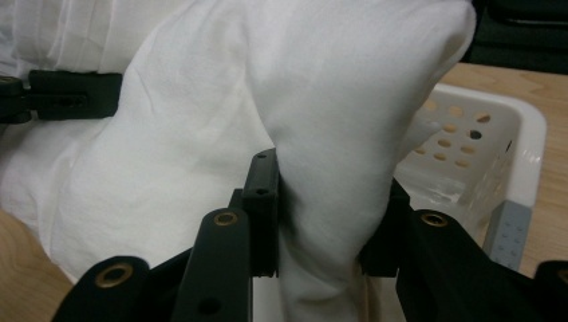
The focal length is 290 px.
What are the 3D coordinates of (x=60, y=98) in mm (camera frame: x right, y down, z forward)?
(-103, -29, 134)

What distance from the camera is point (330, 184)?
0.08 metres

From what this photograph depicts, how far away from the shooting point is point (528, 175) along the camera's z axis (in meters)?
0.14

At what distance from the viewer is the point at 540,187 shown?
210 mm

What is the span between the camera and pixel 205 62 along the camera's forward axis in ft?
0.42

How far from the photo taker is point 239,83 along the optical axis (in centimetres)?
12.5

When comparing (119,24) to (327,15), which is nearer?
(327,15)

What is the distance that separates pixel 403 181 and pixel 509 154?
0.09m

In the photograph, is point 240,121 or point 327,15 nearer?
point 327,15

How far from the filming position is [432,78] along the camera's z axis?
0.06 meters

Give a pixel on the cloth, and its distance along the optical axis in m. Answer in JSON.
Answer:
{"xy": [322, 201], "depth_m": 0.080}

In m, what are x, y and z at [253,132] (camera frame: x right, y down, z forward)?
(-0.012, -0.012, 0.123)

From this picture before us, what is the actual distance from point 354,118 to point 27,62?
6.52 inches

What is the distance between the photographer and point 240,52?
4.87 inches

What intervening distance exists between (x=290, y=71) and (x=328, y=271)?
58 millimetres

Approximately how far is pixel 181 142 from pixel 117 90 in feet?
0.19

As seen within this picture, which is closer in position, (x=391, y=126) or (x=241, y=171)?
(x=391, y=126)

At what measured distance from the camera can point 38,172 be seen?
0.502ft
